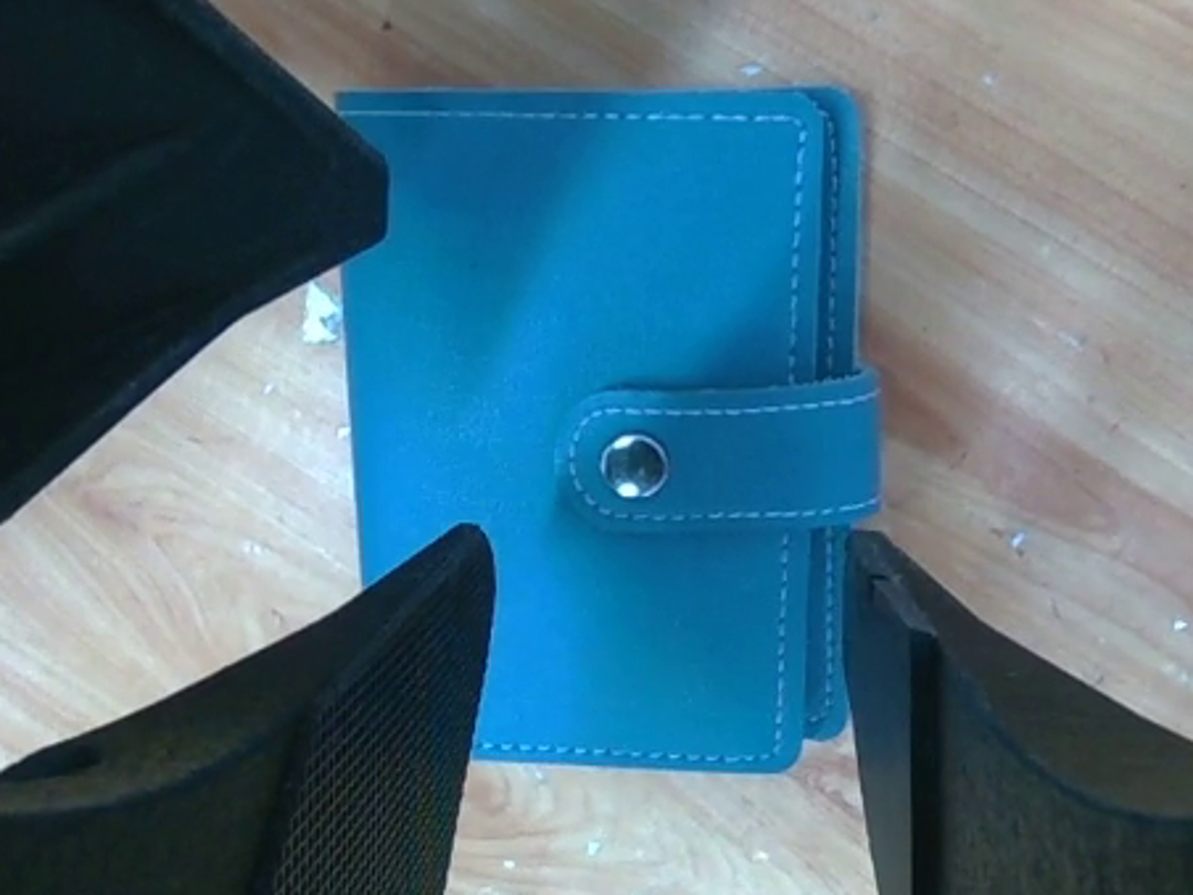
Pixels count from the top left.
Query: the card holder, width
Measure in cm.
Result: It measures about 7.9 cm.
